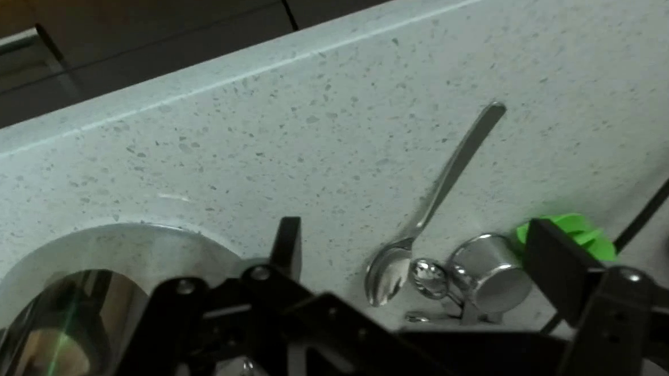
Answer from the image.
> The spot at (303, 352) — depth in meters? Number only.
0.096
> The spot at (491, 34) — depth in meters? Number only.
0.217
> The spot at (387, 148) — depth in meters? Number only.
0.247
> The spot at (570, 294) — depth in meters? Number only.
0.130
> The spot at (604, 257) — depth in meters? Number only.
0.284
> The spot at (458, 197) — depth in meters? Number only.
0.283
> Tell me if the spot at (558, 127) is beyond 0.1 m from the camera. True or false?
True
